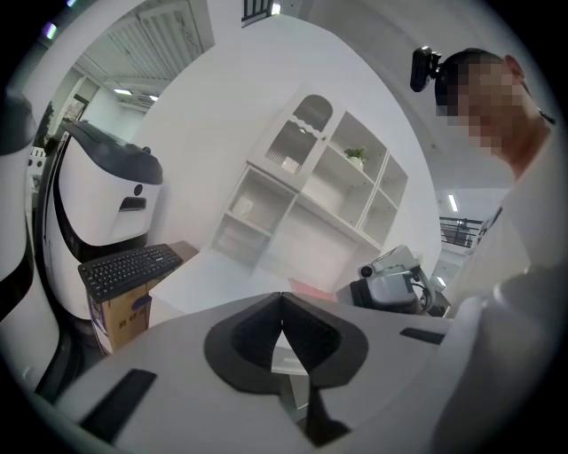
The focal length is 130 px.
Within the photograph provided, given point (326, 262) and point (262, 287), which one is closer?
point (262, 287)

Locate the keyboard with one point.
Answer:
[128, 270]

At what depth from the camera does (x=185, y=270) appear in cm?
41.5

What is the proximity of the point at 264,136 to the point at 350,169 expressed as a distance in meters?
0.51

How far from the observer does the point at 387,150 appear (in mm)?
683

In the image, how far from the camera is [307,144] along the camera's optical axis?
1.971ft

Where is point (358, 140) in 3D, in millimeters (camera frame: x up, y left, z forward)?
(591, -513, 748)

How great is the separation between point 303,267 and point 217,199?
0.73m

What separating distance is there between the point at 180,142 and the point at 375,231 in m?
1.50

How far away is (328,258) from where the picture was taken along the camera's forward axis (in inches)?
37.17

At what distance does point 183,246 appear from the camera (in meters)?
0.68

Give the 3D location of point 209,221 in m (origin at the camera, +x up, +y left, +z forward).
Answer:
(0.038, 0.462, 0.791)

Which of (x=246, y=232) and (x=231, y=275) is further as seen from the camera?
(x=246, y=232)

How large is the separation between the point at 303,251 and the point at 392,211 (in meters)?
0.69

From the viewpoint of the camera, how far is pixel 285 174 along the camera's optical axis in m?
0.59

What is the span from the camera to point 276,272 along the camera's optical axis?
2.903ft

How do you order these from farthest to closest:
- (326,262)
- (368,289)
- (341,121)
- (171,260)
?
(326,262) → (341,121) → (171,260) → (368,289)

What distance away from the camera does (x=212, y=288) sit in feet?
1.37
